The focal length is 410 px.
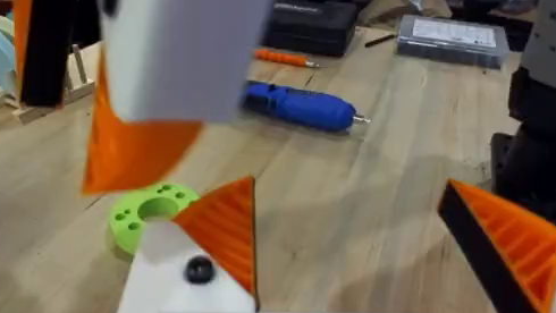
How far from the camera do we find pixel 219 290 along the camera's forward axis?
12.7 centimetres

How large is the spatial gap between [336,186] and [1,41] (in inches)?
17.29

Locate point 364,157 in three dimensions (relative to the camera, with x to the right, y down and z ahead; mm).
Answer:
(107, 1, 518)

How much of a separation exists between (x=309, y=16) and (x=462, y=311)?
24.09 inches

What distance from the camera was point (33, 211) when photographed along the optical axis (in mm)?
398

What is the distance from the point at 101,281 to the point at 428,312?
0.885 feet

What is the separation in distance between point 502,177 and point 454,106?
0.690ft

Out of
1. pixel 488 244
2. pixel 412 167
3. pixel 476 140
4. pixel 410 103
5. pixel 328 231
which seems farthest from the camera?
pixel 410 103

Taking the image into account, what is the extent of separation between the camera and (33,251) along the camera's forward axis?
1.171 ft

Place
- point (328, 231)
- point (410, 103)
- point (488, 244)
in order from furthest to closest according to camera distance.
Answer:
point (410, 103) → point (328, 231) → point (488, 244)

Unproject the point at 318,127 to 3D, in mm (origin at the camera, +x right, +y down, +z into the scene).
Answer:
(53, -38, 558)

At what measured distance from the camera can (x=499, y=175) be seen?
0.472m

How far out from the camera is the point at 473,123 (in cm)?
60.9

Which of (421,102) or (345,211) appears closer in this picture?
(345,211)

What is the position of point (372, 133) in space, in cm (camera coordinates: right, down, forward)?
(12.7, -3.1, 56.7)

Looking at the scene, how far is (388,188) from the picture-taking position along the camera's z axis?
1.537 ft

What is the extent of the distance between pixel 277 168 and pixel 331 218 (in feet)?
0.321

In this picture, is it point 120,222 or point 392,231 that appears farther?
point 392,231

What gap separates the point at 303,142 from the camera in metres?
0.536

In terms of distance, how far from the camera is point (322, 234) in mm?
401

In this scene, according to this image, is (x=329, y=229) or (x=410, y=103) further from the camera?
(x=410, y=103)

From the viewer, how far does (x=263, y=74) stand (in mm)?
710

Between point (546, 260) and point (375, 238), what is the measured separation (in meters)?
0.242
